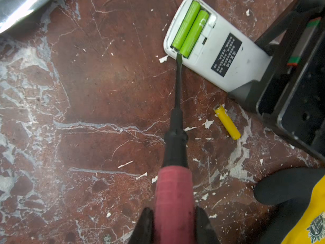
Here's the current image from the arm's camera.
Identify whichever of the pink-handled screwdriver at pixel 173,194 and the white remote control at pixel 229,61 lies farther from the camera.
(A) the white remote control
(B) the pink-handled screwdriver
A
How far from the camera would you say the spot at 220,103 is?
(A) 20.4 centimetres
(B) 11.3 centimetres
A
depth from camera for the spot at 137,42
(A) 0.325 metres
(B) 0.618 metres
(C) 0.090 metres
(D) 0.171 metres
D
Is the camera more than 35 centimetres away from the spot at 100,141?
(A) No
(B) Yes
A
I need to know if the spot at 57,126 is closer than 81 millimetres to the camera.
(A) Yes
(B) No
B
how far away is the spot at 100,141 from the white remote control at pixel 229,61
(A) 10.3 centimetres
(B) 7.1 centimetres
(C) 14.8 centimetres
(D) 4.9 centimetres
C
